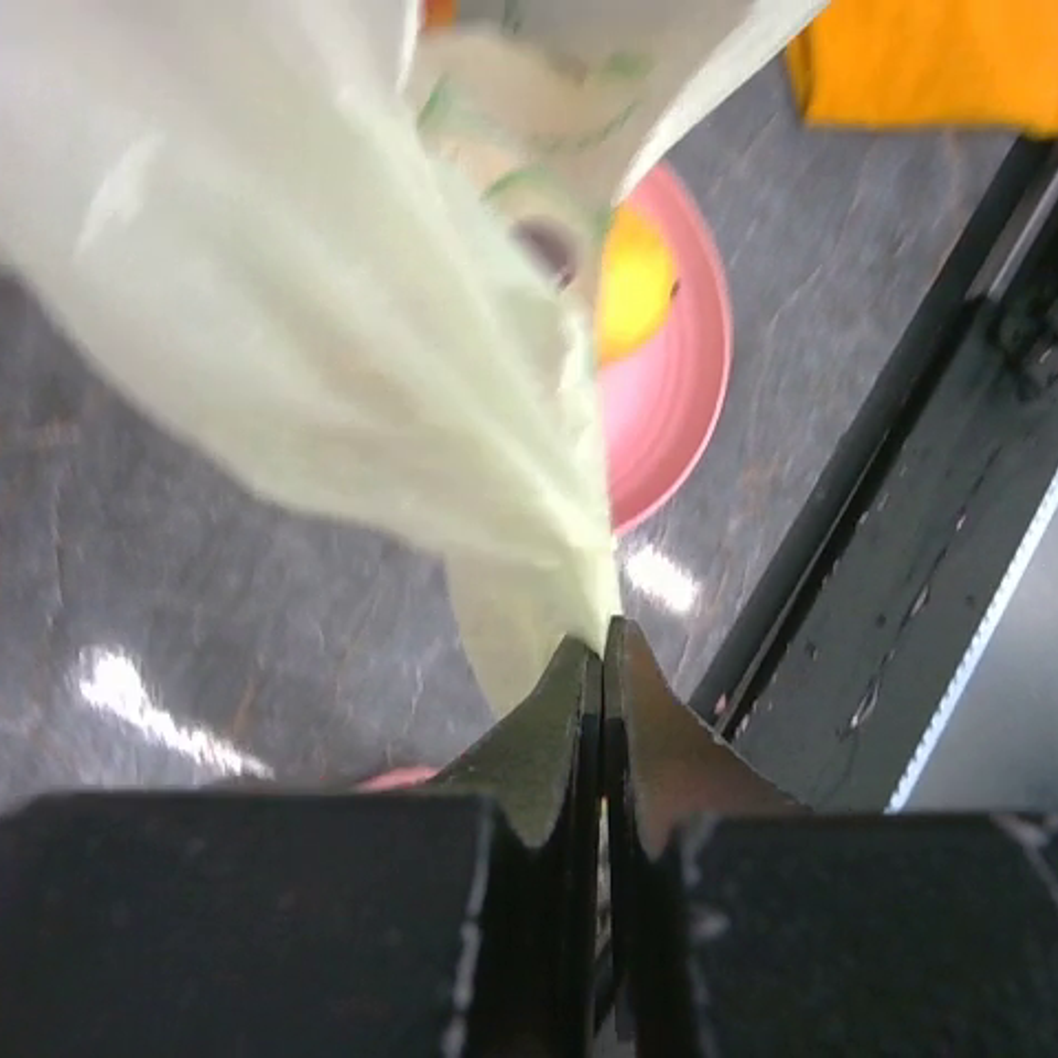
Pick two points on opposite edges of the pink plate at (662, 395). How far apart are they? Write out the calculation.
Physical size ~ 15.0 cm
Edges: (640, 520), (692, 202)
Size in the image = sqrt((692 - 640)**2 + (520 - 202)**2) = 322 px
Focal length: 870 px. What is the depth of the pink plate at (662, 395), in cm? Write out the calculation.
Distance = focal length * physical size / size in the image = 870 * 15.0 / 322 = 40.5 cm
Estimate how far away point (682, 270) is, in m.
0.41
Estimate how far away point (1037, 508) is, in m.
0.55
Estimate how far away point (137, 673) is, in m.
0.33
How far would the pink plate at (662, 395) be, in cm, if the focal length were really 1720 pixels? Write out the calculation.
Distance = focal length * physical size / size in the image = 1720 * 15.0 / 322 = 80.1 cm
